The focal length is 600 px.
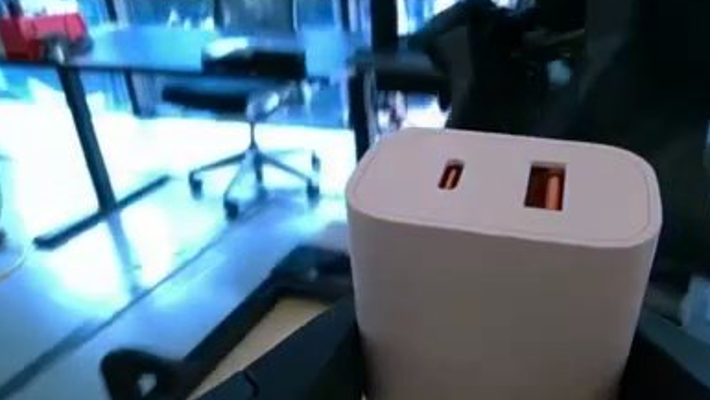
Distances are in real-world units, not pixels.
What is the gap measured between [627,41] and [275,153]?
122.67 inches

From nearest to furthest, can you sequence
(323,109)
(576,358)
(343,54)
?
(576,358), (343,54), (323,109)

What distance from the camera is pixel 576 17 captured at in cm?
21.5

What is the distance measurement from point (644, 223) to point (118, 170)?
11.689 feet

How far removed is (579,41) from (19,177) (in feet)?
12.065

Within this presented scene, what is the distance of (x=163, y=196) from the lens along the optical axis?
10.137ft

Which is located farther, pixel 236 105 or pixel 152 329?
pixel 236 105

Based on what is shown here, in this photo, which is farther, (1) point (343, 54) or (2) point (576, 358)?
(1) point (343, 54)

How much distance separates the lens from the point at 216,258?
8.161 ft

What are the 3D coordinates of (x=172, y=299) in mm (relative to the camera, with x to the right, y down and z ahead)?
(-651, 362, 2237)

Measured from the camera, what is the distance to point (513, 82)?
244 millimetres

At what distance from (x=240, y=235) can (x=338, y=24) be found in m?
1.490

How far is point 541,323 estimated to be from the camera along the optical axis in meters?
0.078

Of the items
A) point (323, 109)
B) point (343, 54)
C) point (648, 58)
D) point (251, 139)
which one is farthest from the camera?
point (323, 109)

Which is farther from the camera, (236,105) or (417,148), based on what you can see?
(236,105)

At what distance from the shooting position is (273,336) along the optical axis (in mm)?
575

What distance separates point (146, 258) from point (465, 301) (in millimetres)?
2604

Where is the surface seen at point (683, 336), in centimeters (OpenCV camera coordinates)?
(4.9, 2.0, 8.2)

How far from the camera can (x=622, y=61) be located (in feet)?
0.538

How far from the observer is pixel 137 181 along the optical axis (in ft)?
10.549

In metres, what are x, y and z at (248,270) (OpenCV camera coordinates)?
(-0.408, 0.275, 2.389)

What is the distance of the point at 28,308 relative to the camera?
88.61 inches

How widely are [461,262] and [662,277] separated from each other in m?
0.457
